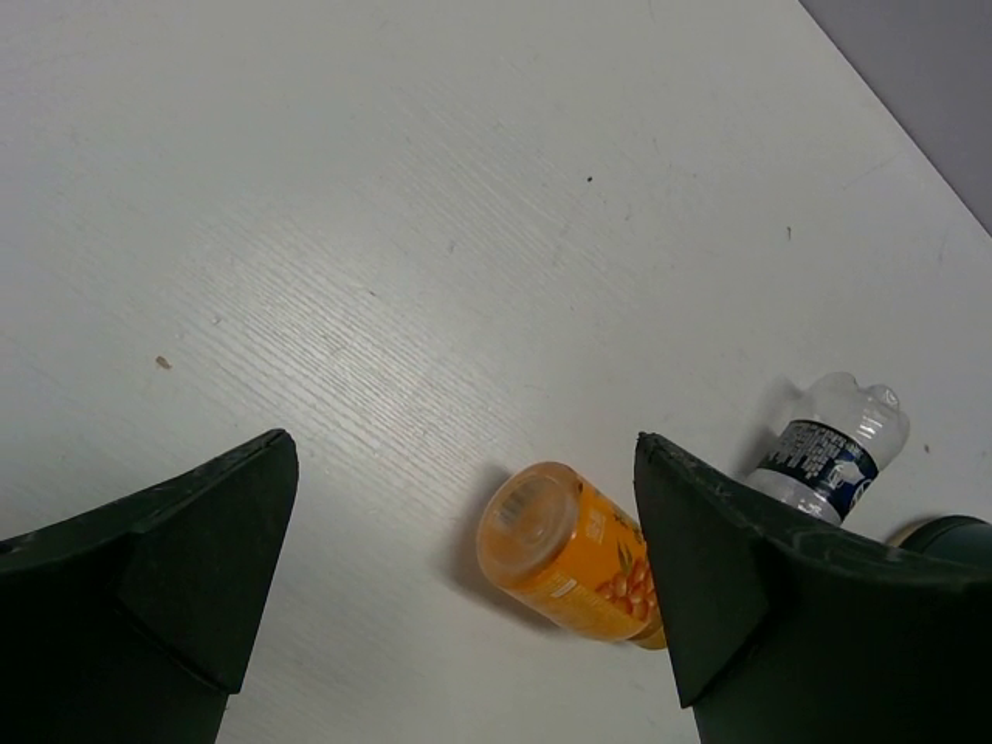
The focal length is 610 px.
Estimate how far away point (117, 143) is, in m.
0.269
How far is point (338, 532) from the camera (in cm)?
28.8
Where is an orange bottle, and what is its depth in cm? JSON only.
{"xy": [560, 546], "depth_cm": 25.4}
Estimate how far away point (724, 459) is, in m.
0.384
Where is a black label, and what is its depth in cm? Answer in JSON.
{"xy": [817, 456], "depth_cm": 35.1}
